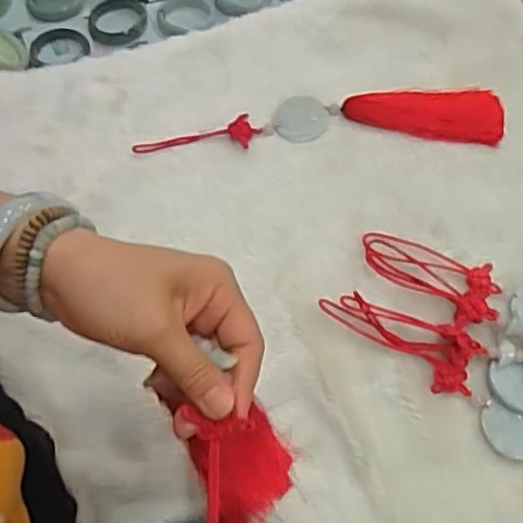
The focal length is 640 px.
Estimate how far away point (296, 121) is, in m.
0.572
